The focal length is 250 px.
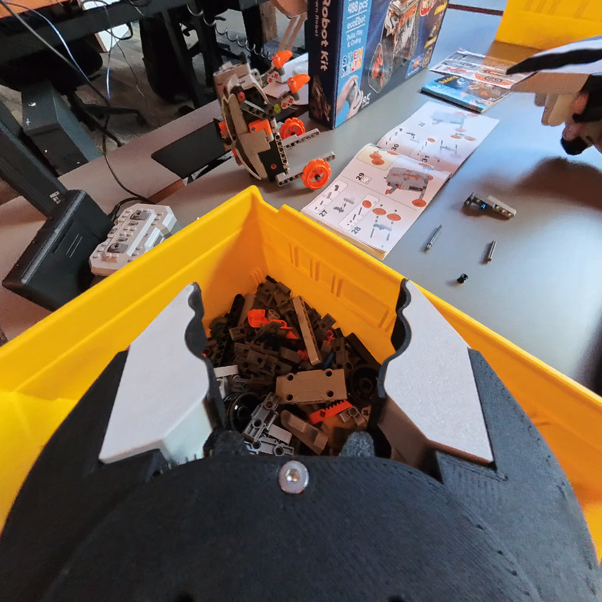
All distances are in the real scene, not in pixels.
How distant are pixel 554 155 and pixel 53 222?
0.64 metres

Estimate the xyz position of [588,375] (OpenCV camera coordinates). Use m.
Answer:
(0.246, 0.063, 0.216)

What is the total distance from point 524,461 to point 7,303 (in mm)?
434

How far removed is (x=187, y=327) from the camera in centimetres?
9.5

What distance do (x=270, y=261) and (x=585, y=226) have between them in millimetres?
372

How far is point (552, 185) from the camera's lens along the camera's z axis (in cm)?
33.6

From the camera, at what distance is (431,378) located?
0.245 feet

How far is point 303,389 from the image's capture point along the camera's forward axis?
0.650 feet

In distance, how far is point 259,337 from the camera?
227mm

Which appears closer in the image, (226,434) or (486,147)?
(226,434)

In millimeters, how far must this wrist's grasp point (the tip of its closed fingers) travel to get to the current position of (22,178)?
388

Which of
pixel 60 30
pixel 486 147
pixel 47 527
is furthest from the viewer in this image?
pixel 60 30

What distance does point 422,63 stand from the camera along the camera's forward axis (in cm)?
51.3

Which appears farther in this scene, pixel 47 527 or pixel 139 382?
pixel 139 382

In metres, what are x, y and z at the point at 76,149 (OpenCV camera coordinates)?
(-0.998, -0.674, 1.125)

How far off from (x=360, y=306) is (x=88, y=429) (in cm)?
16.7

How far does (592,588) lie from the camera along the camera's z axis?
4.0 centimetres

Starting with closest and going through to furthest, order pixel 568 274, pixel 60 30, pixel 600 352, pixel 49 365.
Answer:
pixel 49 365 → pixel 600 352 → pixel 568 274 → pixel 60 30

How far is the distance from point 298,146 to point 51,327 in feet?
1.30

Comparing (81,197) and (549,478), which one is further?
(81,197)

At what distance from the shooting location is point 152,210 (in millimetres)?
294

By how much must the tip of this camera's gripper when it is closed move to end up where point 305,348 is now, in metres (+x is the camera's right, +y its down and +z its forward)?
(0.005, 0.057, 0.074)

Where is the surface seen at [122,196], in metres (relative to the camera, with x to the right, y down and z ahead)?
(-0.256, -0.150, 0.362)

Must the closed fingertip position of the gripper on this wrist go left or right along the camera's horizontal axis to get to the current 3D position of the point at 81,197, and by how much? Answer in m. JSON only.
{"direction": "left", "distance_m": 0.239}

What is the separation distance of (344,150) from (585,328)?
0.36 m

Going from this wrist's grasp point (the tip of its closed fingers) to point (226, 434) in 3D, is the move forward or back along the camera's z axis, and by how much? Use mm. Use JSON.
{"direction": "back", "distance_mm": 92}

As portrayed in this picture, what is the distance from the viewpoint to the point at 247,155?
0.32 m
